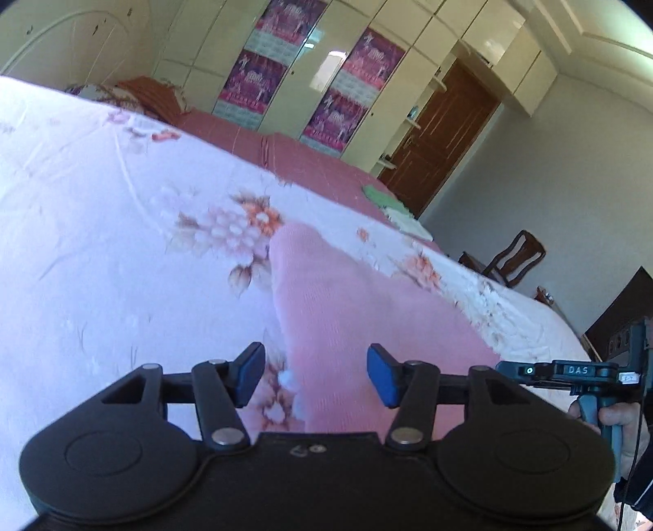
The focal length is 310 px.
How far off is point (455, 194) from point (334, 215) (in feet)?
10.829

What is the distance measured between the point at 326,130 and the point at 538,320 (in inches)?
82.24

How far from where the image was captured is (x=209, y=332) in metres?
0.187

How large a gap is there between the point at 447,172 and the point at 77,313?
12.073 feet

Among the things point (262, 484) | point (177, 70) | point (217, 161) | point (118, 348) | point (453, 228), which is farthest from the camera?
point (453, 228)

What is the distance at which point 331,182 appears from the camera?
1.447 metres

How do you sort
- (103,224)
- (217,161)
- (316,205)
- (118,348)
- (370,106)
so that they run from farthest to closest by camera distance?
(370,106), (316,205), (217,161), (103,224), (118,348)

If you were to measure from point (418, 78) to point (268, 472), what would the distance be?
2705mm

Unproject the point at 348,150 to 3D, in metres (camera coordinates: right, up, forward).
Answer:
(0.246, 1.055, 2.377)

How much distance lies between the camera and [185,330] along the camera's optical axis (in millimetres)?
177

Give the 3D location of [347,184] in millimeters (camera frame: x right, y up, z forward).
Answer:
(149, 486, 1546)

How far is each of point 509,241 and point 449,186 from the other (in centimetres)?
113.6

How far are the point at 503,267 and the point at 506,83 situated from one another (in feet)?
5.925

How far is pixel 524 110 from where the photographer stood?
7.524ft

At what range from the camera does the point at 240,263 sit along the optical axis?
25.2 cm

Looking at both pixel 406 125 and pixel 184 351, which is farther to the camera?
pixel 406 125

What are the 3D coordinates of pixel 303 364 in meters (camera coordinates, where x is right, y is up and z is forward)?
(-0.010, -0.053, 0.181)

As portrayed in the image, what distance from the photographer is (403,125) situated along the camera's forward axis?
8.582 ft

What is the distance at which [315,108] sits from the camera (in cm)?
209.0

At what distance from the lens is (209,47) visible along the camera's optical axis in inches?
62.73

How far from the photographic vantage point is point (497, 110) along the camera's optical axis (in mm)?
2683

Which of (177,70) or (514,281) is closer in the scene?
(177,70)

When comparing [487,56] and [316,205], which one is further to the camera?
[487,56]
